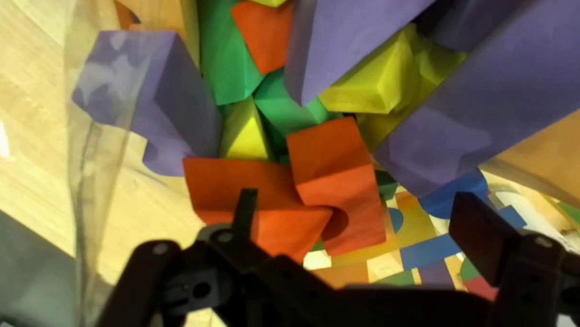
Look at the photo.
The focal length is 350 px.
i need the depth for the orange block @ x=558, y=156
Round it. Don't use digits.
Fifteen centimetres
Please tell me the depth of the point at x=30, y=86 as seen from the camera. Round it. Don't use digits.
Twenty-seven centimetres
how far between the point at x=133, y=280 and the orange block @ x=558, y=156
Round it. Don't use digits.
Seventeen centimetres
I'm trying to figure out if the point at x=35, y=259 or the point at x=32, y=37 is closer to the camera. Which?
The point at x=32, y=37
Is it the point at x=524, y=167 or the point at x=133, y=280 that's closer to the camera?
The point at x=133, y=280
